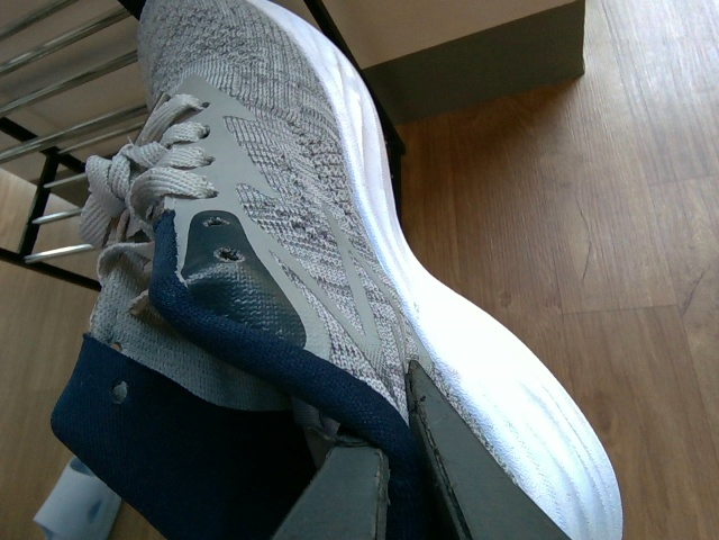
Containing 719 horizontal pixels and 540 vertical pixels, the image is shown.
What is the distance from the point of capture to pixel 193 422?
0.102 metres

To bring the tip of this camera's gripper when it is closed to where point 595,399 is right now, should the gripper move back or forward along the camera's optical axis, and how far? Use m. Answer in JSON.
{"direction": "forward", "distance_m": 0.376}

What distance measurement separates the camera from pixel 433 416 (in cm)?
7.8

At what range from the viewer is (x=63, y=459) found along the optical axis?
0.683 meters

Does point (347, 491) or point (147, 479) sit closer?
point (347, 491)

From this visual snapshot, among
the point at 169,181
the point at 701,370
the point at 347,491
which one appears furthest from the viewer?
the point at 701,370

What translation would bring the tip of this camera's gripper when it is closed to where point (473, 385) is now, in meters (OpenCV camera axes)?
(0.022, 0.006, 0.017)

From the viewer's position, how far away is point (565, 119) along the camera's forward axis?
58.6 centimetres

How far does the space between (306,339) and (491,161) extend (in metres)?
0.584

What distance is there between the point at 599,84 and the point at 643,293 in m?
0.286

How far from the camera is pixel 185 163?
0.106 metres

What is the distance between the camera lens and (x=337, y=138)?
14.7 centimetres

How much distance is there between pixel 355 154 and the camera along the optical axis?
0.150m

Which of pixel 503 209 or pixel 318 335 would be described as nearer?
pixel 318 335

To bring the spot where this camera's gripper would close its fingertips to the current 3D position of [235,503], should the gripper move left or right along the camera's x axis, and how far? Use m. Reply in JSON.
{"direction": "left", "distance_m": 0.036}

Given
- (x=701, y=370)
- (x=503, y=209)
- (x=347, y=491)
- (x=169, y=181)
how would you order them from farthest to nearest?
(x=503, y=209), (x=701, y=370), (x=169, y=181), (x=347, y=491)

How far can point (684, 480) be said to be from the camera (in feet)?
1.402

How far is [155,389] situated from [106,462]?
0.018 m

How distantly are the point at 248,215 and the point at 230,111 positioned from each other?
5.0 centimetres

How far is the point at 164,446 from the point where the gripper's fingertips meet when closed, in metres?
0.055

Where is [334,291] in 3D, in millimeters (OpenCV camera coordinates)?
(-5, 3, 94)

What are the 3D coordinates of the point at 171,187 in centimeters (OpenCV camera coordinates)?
(-4.2, -1.9, 9.8)

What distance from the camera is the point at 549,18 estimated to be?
0.510 metres

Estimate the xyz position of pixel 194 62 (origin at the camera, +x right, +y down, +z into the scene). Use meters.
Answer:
(-0.059, -0.076, 0.160)

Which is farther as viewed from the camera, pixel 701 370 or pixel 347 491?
pixel 701 370

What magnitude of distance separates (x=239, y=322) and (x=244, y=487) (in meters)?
0.048

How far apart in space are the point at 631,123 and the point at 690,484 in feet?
1.345
